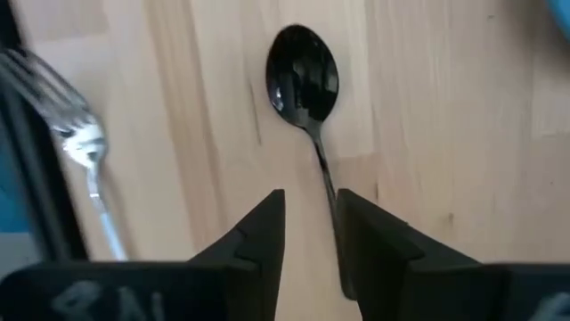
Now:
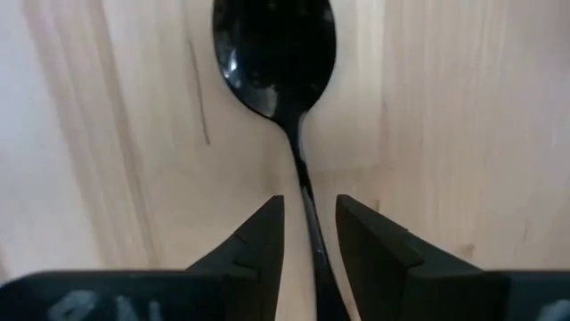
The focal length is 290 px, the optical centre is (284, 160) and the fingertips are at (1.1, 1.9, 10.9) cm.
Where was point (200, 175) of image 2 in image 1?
[255, 166]
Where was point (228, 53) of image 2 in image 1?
[275, 89]
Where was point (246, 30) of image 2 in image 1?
[284, 73]
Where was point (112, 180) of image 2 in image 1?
[200, 172]
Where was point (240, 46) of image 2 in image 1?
[281, 83]
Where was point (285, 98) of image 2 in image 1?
[309, 113]
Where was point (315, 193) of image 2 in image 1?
[331, 177]
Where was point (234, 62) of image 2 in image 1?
[279, 94]
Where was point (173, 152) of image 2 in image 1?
[238, 151]
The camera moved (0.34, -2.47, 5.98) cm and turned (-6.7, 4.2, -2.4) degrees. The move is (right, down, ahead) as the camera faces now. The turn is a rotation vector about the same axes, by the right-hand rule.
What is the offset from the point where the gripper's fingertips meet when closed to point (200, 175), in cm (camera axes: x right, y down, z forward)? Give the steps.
In image 1: (255, 166)
Lens distortion: small
With the camera's turn undone = (255, 166) rotated by (6.7, -4.2, 2.4) degrees = (234, 130)
Shift in y = 130 - 175 = -45 px
Pixels from centre = 130 - 160 = -30 px
Depth = (focal length · move down - pixels from centre · move ahead) / shift = (290 · (-2.47) - (-30) · 5.98) / (-45) = (-716.3 - (-179.4)) / (-45) = -536.9 / (-45) = 11.9 cm
Right of the camera = (x - centre x) · depth / focal length = (200 - 284) · 11.9 / 290 = -3.4 cm
Down from the camera = (y - centre y) · depth / focal length = (175 - 160) · 11.9 / 290 = 0.6 cm
From the fingertips = (right, down, depth) - fingertips = (-3.4, 0.6, 11.9) - (1.1, 1.9, 10.9) = (-4.5, -1.3, 1.0) cm
Would closing now pinch that exact spot? maybe
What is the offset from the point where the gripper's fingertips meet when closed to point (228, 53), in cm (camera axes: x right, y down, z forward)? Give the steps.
In image 1: (275, 89)
Lens distortion: small
With the camera's turn undone = (275, 89) rotated by (6.7, -4.2, 2.4) degrees = (257, 51)
Shift in x = 257 - 228 = 29 px
Pixels from centre = 257 - 284 = -27 px
Depth = (focal length · move right - pixels from centre · move ahead) / shift = (290 · 0.34 - (-27) · 5.98) / 29 = (98.6 - (-161.46)) / 29 = 260.06 / 29 = 9.0 cm
Right of the camera = (x - centre x) · depth / focal length = (228 - 284) · 9.0 / 290 = -1.7 cm
Down from the camera = (y - centre y) · depth / focal length = (53 - 160) · 9.0 / 290 = -3.3 cm
From the fingertips = (right, down, depth) - fingertips = (-1.7, -3.3, 9.0) - (1.1, 1.9, 10.9) = (-2.8, -5.2, -1.9) cm
Would closing now pinch that exact spot? no
